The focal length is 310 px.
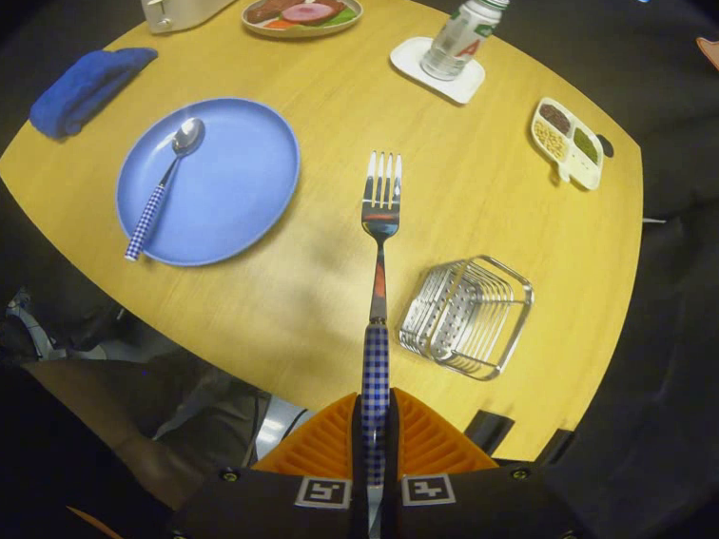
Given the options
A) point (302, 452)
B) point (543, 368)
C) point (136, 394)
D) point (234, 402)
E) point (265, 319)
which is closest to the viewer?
point (302, 452)

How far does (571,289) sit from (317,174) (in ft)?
1.178

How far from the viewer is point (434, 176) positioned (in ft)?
1.108

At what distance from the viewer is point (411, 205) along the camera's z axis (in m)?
0.327

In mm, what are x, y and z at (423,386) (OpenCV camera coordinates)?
(66, 141, 302)

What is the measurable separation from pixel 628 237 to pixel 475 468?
54.5 cm

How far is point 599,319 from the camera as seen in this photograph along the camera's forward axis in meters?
0.349

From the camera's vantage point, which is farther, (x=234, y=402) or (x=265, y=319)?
(x=234, y=402)

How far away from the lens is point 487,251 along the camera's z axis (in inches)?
13.15

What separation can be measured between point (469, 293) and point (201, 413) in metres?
0.538

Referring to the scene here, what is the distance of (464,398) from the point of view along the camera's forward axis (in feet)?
1.007

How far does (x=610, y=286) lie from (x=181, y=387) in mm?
817

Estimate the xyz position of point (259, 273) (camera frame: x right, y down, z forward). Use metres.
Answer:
(-0.097, 0.004, 0.292)

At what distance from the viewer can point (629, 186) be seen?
411 mm

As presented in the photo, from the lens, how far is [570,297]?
1.132ft

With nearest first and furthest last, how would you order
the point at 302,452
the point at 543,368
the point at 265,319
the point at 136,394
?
the point at 302,452 < the point at 265,319 < the point at 543,368 < the point at 136,394

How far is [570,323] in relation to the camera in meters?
0.340

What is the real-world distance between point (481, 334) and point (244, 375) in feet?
0.834

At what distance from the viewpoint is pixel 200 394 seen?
2.054ft

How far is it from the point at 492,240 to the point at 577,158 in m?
0.243

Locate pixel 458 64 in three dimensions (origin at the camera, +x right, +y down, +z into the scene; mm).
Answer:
(127, -316, 314)

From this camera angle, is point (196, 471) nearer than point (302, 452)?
No

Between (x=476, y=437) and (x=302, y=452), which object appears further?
(x=476, y=437)
